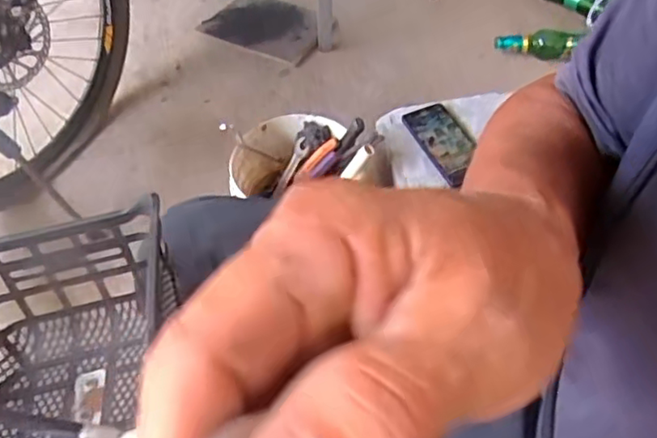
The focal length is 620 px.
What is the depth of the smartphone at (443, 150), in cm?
98.7
